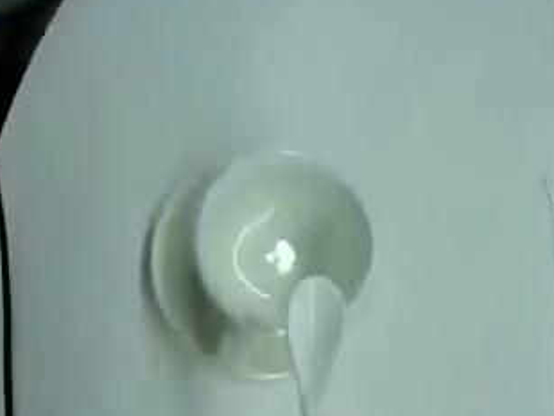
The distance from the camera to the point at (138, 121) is 273 mm.
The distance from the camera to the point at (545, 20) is 589 mm.
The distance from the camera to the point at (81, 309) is 220 mm.
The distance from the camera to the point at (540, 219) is 362 mm.
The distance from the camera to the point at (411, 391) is 257 mm.
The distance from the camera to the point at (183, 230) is 236 mm.
